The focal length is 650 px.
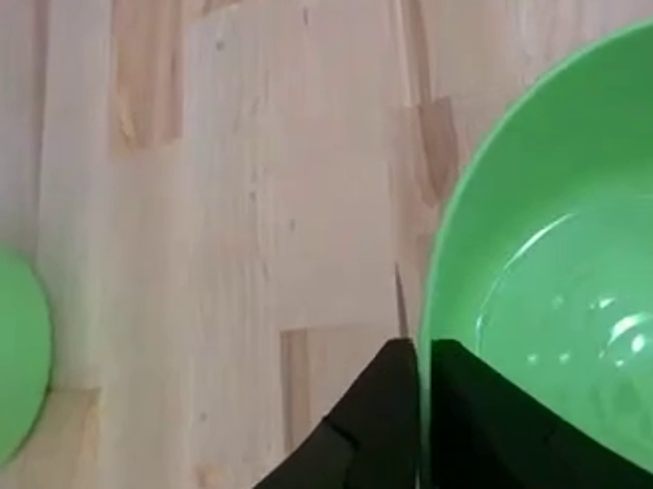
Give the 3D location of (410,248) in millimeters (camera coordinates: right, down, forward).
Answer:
(25, 1, 193)

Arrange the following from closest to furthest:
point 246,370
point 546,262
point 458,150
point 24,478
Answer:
point 546,262 < point 458,150 < point 246,370 < point 24,478

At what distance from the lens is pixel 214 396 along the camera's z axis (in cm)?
22.3

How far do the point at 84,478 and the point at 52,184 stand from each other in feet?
0.417

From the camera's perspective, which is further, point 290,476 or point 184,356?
point 184,356

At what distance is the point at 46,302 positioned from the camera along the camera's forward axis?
282 mm

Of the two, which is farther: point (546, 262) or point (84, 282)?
point (84, 282)

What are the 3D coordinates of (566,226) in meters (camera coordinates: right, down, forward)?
(0.055, -0.004, 0.148)

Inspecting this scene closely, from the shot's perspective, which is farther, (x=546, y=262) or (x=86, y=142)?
(x=86, y=142)

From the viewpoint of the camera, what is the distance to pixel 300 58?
23.1 cm

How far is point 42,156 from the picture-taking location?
11.99 inches

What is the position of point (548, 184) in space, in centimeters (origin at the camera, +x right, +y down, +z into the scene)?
(4.8, -1.3, 13.9)

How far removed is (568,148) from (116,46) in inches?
8.63

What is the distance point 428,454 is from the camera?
0.093 meters

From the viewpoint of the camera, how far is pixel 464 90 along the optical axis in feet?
0.634

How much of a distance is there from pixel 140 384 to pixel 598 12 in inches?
7.68

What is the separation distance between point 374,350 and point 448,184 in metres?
0.054

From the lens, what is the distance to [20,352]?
253 millimetres

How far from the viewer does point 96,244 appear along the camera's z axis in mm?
272

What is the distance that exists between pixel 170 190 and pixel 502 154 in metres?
0.159

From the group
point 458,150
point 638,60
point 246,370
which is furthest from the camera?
point 246,370

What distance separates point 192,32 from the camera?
265mm

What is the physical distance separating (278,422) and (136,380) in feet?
0.219
